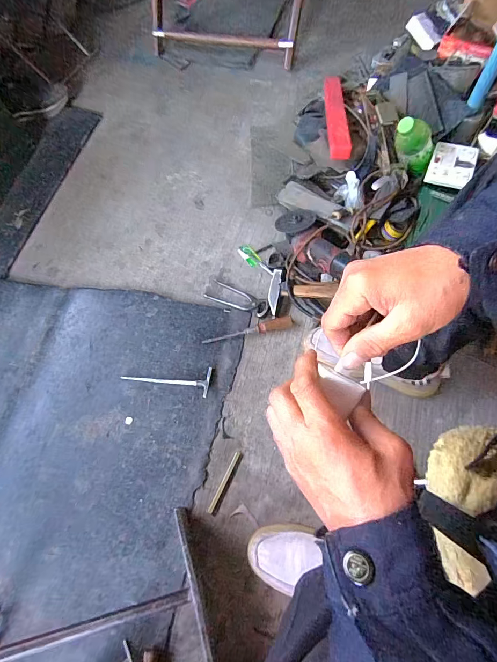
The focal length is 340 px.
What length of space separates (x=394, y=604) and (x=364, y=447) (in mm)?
90

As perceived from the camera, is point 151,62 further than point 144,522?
Yes

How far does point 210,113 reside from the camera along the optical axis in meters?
1.06

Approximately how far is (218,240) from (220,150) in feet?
1.06

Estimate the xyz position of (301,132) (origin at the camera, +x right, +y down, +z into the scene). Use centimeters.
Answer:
(14.8, -55.8, 95.7)

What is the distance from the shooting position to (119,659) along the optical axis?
516 mm

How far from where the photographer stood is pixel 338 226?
78.7 centimetres

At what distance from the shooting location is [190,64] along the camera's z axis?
1.13m

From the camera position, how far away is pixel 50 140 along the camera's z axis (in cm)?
97.9

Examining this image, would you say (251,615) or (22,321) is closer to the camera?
(251,615)

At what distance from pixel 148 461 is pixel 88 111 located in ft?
3.39

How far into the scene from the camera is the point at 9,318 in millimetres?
768

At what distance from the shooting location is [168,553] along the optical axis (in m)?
0.58

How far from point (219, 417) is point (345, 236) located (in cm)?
49.6

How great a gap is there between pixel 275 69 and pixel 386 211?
70.3 centimetres

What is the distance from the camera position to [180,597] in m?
0.52

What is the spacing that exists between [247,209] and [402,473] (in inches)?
31.60

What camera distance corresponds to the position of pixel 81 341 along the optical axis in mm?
743

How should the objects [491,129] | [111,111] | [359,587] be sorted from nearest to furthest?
[359,587] < [491,129] < [111,111]

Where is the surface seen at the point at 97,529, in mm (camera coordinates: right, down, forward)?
(-263, 346, 594)

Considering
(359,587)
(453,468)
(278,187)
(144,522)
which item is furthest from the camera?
(278,187)

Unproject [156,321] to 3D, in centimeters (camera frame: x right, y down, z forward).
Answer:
(-20.7, -2.2, 76.9)

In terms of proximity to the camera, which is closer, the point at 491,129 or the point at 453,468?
the point at 453,468
